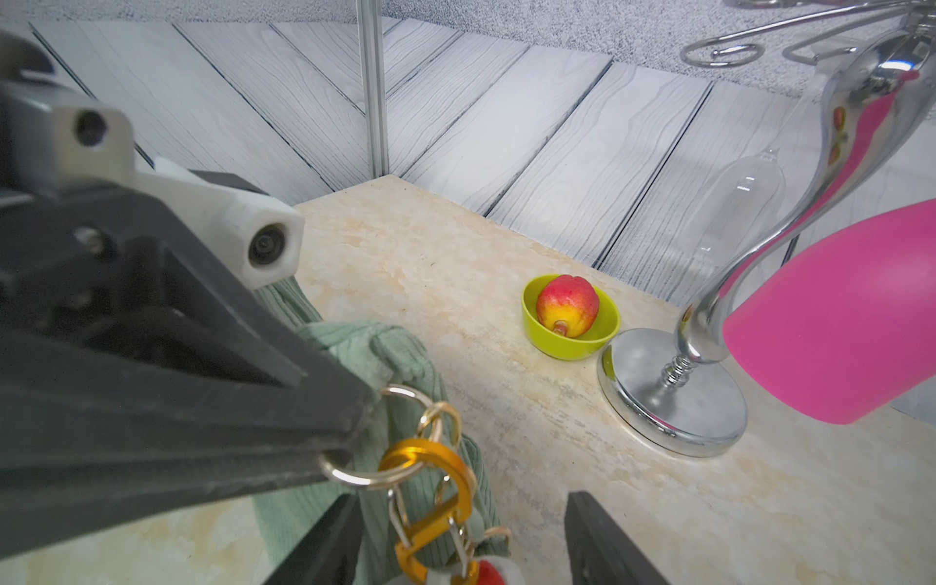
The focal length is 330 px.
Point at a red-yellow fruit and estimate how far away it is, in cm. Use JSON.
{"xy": [567, 303], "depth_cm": 34.6}
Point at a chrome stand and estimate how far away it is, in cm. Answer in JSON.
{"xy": [684, 407], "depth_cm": 31.7}
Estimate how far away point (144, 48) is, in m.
0.377
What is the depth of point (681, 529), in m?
0.260
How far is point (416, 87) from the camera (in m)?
0.571
